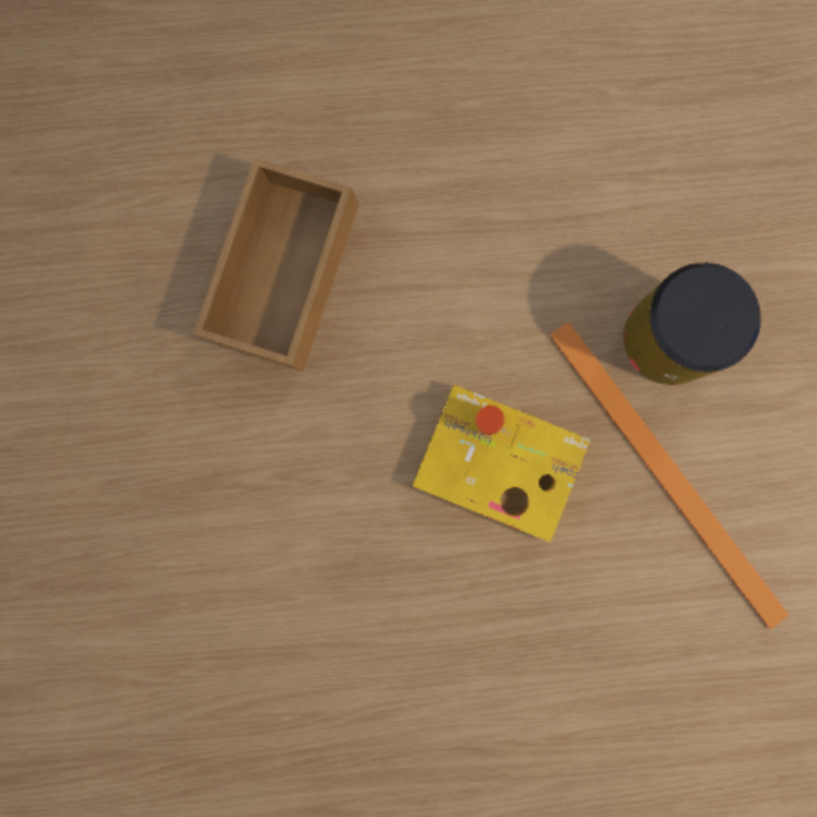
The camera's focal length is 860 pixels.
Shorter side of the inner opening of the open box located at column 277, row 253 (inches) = 2.6 inches
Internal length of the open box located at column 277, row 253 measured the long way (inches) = 5.1 inches
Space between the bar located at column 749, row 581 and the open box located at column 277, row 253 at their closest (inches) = 6.9 inches
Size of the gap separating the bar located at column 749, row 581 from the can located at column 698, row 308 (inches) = 0.8 inches
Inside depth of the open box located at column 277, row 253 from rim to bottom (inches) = 1.5 inches
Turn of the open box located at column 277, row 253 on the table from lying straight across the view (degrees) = 72°
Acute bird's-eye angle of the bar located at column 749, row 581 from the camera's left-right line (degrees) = 54°
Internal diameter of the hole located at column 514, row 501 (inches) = 0.9 inches
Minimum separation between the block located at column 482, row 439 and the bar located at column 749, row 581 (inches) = 1.0 inches
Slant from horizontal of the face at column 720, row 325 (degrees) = 0°
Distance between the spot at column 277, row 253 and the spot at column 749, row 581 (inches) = 17.5 inches
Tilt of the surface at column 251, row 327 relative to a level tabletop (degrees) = 0°
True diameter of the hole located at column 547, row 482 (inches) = 0.5 inches
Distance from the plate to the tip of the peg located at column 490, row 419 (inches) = 1.6 inches
